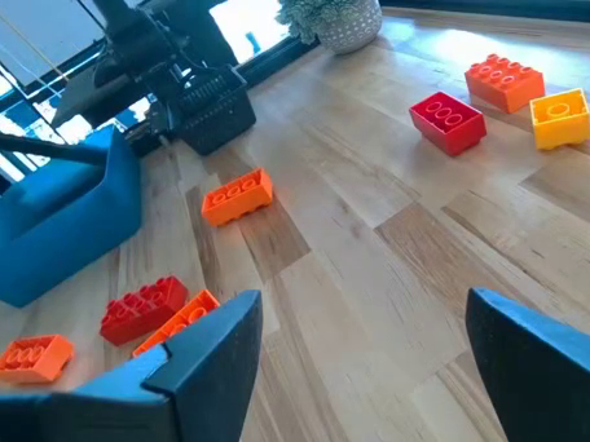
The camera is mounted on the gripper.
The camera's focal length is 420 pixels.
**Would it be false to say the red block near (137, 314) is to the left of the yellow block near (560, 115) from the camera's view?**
No

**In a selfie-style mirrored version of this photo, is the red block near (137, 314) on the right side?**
Yes

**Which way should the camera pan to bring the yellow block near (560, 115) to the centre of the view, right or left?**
Right

